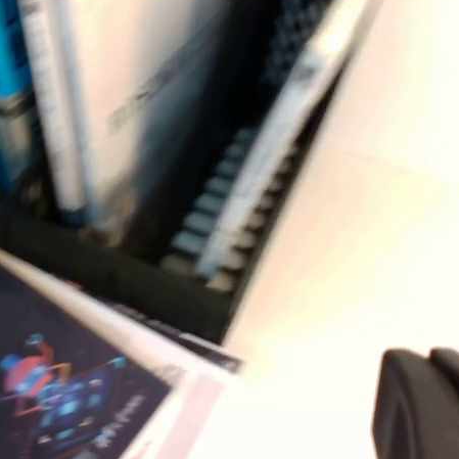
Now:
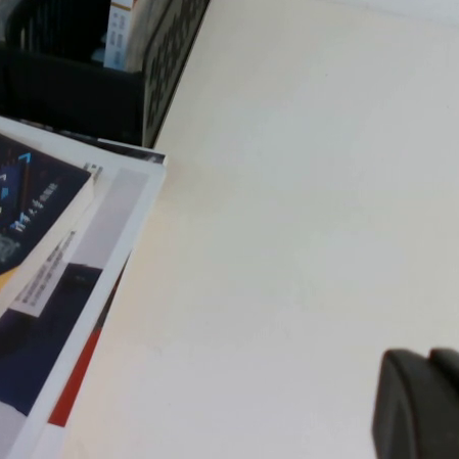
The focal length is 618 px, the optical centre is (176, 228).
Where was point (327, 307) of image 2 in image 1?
out of view
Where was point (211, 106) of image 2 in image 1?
[291, 287]
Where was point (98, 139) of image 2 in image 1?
[183, 334]
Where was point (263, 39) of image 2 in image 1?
[349, 216]
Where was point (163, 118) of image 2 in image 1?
[243, 296]
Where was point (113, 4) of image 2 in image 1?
[218, 230]
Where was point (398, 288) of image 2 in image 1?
out of view
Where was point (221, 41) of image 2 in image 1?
[308, 214]
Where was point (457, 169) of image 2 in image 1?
out of view
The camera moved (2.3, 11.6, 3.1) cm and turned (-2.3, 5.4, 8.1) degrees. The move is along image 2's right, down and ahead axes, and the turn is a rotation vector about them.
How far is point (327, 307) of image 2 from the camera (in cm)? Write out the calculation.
Match in image 1: out of view, so can't triangulate
Depth by eye ≈ 39.0 cm
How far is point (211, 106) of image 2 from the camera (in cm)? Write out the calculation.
Match in image 1: (291, 287)
Lens distortion: small
Corrected for the turn = (291, 287) rotated by (2.3, -5.4, -8.1) degrees = (237, 249)
Disparity in y = 249 - 106 = 143 px
Pixels from centre = 249 - 228 = 21 px
Depth = (focal length · move down - pixels from centre · move ahead) / disparity = (618 · 11.6 - 21 · 3.1) / 143 = (7168.8 - 65.1) / 143 = 7103.7 / 143 = 49.7 cm
